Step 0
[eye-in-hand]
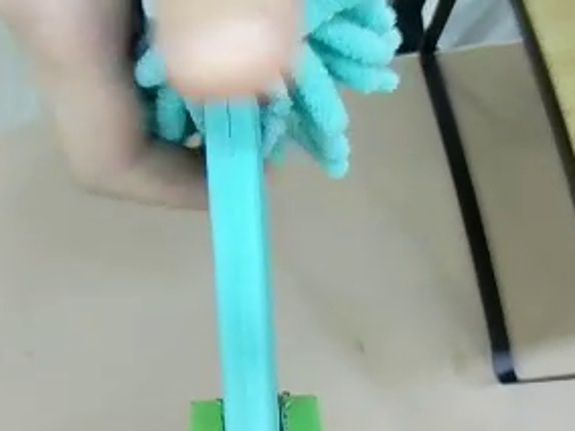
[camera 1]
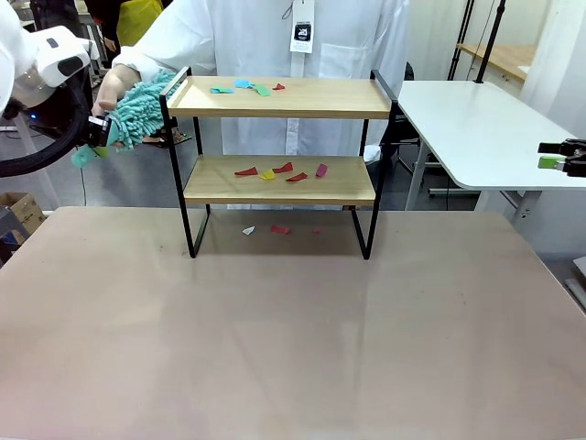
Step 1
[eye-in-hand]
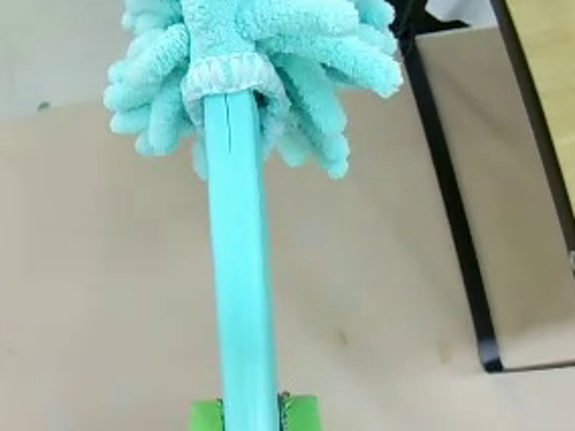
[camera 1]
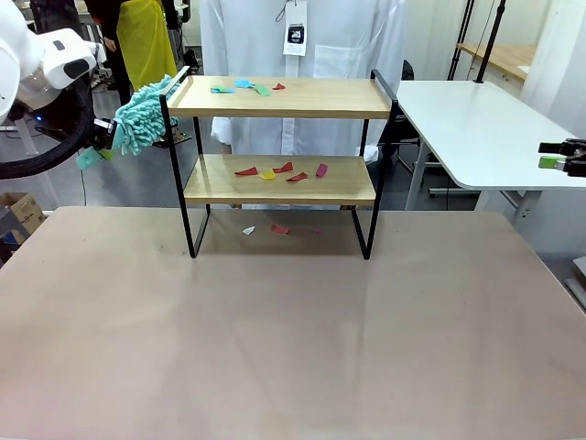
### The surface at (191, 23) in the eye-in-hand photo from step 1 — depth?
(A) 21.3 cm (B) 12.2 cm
B

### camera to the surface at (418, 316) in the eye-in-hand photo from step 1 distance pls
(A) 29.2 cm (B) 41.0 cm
B

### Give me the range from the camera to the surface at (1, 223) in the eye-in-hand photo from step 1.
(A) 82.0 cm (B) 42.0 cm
B

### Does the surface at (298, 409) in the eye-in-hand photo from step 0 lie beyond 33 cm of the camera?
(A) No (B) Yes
A

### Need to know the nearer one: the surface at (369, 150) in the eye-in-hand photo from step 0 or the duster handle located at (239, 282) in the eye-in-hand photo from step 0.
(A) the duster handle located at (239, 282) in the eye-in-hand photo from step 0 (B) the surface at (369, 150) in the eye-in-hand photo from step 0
A

